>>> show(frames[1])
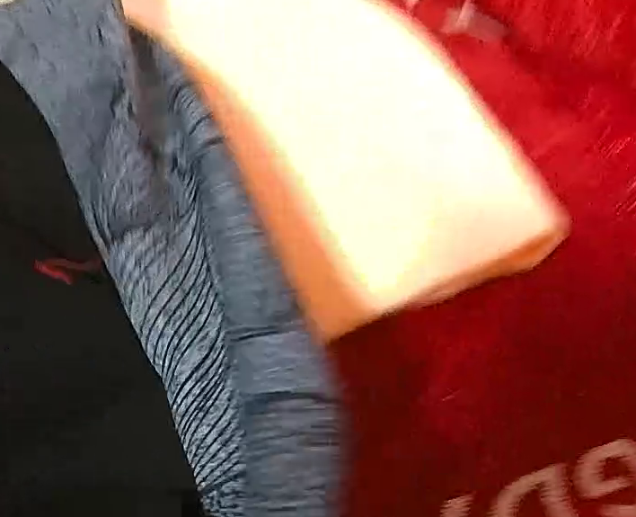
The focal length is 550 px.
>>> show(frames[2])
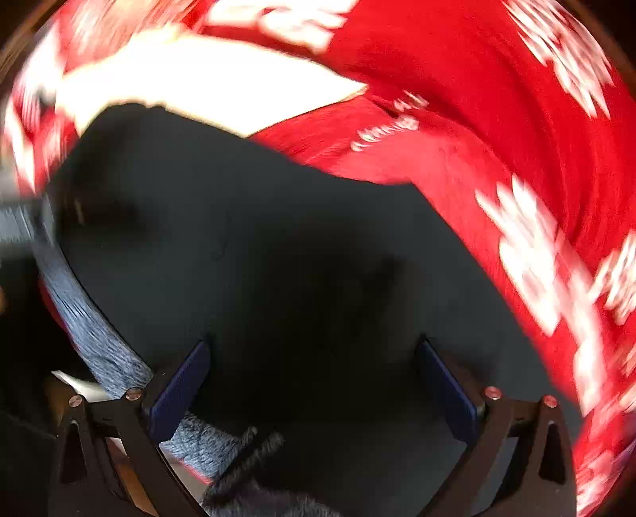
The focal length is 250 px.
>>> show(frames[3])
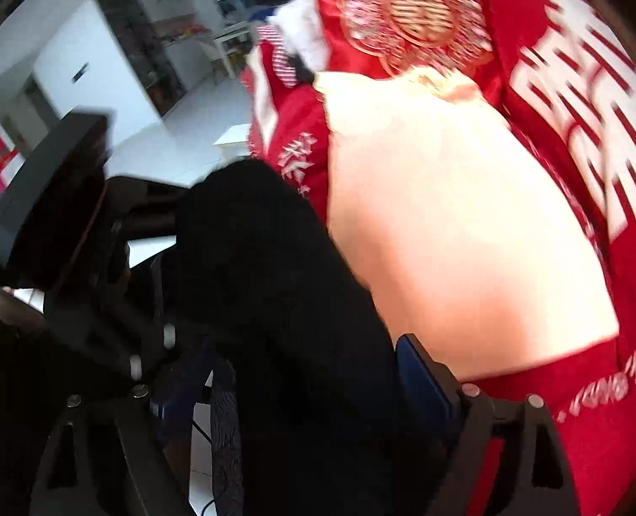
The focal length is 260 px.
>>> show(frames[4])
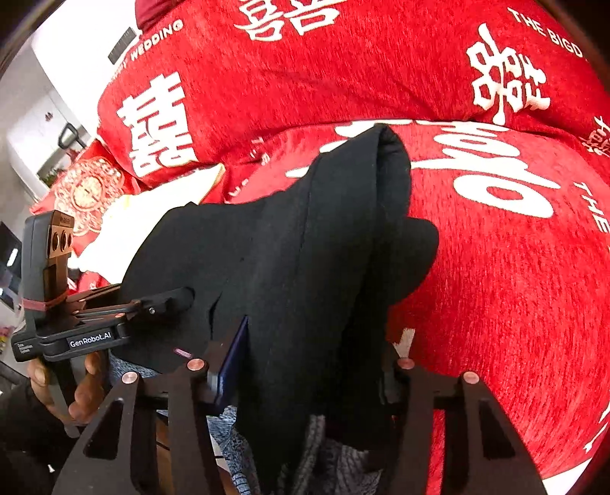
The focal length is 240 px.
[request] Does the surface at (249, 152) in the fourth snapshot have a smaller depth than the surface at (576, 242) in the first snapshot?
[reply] no
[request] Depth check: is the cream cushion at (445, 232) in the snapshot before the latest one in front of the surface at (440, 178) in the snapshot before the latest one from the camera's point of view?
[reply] yes
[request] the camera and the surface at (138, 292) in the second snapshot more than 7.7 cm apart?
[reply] yes
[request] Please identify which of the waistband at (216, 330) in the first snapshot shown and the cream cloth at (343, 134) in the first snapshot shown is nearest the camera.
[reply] the waistband
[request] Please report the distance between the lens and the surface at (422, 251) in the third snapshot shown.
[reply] 22.3 cm
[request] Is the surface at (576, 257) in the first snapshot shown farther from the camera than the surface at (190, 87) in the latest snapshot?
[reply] no
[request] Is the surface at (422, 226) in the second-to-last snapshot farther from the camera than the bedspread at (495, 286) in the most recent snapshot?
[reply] yes
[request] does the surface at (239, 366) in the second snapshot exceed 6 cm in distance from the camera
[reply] yes
